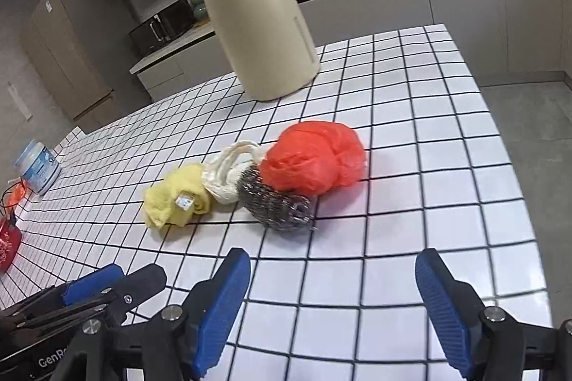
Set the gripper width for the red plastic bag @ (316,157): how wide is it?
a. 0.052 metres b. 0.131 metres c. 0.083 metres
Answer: c. 0.083 metres
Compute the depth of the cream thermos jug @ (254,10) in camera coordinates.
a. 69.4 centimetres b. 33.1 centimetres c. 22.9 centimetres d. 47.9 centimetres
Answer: b. 33.1 centimetres
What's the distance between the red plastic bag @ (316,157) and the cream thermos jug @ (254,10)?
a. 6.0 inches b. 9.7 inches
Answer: b. 9.7 inches
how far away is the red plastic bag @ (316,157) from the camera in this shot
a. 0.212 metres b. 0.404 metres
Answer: a. 0.212 metres
